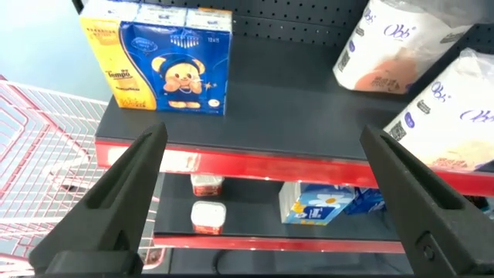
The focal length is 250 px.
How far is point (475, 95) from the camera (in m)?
0.269
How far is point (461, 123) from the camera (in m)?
0.297
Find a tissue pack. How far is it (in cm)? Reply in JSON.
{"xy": [160, 45], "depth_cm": 29.2}
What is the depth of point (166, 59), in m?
0.307
